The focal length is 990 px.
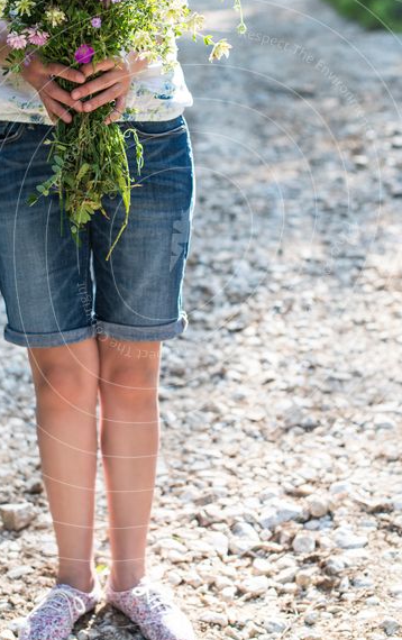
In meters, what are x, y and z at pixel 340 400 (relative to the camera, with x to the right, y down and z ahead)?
(0.54, 0.31, 3.88)

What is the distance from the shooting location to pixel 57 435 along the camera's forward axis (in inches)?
98.9

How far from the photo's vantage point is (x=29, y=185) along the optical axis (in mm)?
2276

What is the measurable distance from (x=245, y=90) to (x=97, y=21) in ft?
22.2

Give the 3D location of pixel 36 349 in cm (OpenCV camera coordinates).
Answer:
(-41, 7, 244)

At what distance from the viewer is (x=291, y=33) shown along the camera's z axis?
12.0 m

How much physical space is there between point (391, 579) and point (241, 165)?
4.27 metres

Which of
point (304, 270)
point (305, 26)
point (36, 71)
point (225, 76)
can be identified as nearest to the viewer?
point (36, 71)

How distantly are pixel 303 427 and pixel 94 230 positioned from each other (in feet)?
5.19

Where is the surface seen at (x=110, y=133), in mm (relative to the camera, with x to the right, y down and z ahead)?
(-202, -418, 2199)

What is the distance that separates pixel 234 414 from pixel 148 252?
1.56 metres

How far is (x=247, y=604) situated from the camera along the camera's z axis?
9.26 ft

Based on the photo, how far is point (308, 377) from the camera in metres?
4.03

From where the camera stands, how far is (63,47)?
2.08 m

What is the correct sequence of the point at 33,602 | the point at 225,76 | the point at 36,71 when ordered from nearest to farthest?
the point at 36,71 < the point at 33,602 < the point at 225,76

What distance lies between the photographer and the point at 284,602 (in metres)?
2.82

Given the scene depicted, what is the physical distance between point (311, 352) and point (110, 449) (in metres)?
1.80

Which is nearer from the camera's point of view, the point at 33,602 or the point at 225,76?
the point at 33,602

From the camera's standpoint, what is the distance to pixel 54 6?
2032 millimetres

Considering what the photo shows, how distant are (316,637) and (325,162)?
180 inches

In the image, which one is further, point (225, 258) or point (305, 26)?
point (305, 26)

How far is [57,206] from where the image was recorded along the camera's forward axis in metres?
2.31
